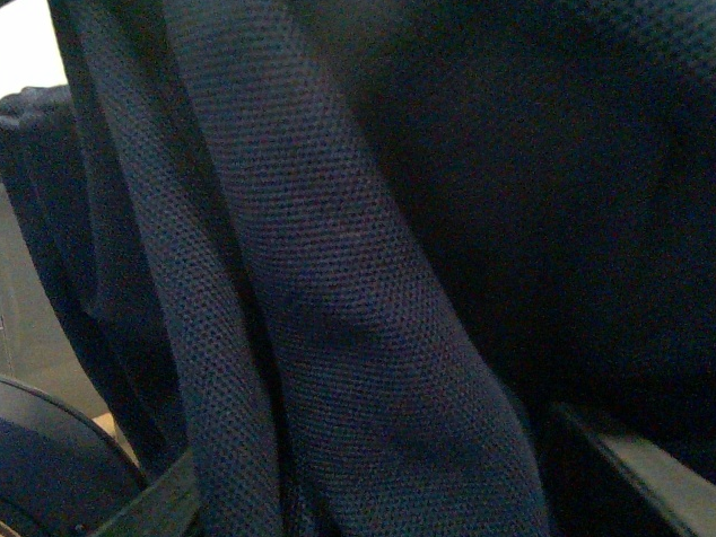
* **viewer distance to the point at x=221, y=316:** 6.6 cm
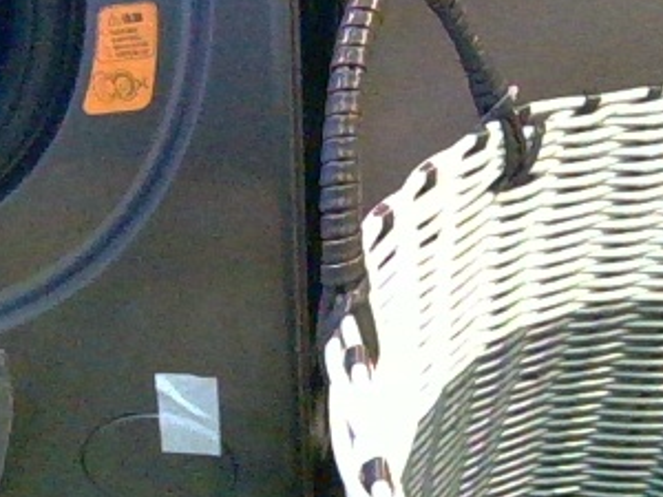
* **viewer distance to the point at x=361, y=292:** 25.4 cm
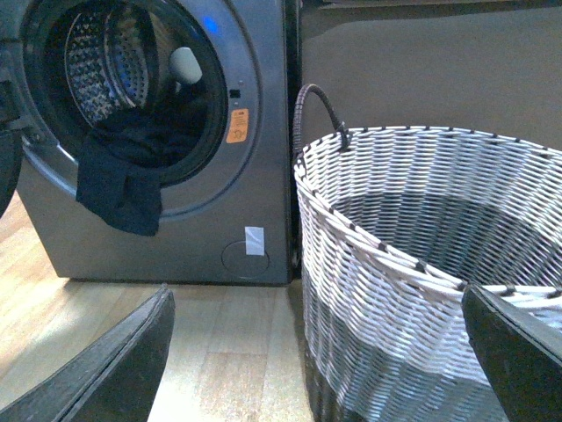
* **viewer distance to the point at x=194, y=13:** 50.7 cm
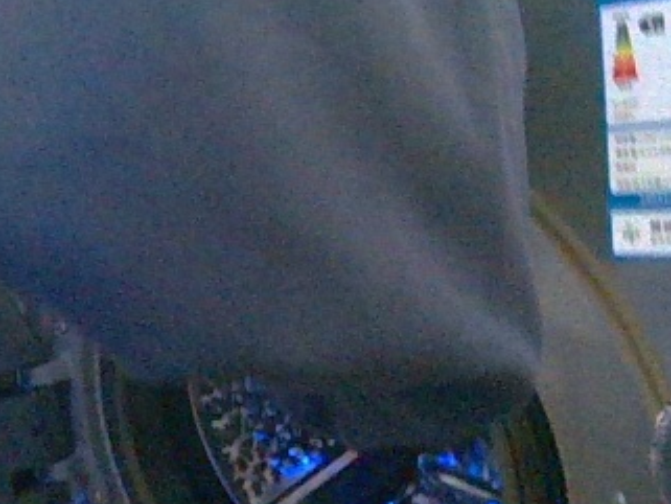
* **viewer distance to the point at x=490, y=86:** 25.3 cm
